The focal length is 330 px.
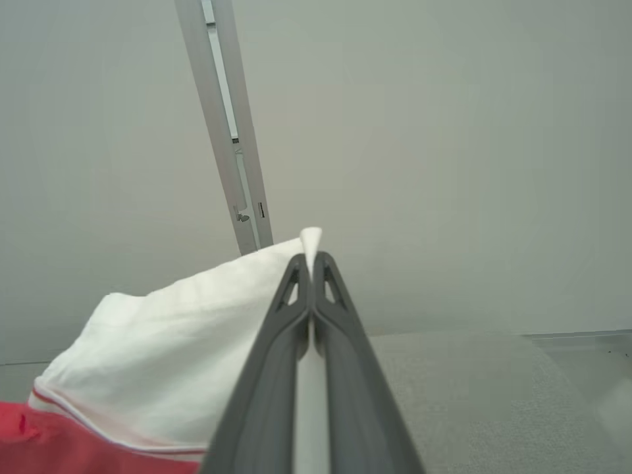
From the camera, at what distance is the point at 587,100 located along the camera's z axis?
1.412ft

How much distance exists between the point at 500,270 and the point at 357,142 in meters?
0.363

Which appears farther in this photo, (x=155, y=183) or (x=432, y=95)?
(x=155, y=183)

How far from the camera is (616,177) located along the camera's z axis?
495mm

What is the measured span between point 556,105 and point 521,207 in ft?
0.512

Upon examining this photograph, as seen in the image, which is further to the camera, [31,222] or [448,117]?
[31,222]

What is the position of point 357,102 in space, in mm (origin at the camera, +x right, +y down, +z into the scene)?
(55, -176, 426)

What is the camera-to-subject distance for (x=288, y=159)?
46.7cm

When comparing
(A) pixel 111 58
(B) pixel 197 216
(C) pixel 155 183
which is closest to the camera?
(A) pixel 111 58

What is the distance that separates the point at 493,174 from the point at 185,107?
17.64 inches

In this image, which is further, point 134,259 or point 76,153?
point 134,259

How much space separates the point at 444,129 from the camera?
451mm

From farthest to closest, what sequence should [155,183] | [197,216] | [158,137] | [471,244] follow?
[471,244]
[197,216]
[155,183]
[158,137]

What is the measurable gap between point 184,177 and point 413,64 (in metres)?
0.347

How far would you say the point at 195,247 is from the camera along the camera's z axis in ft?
1.787

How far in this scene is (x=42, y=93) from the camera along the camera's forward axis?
394 millimetres

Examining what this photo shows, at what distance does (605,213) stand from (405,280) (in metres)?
0.334

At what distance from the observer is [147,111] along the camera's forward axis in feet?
1.362

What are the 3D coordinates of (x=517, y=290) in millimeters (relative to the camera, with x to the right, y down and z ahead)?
(380, 102, 626)

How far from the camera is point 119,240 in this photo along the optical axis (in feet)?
1.706

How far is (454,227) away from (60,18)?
2.020ft

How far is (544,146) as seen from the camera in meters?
0.465

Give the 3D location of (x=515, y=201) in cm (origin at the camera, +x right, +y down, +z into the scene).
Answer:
(31.0, -5.5, 51.6)
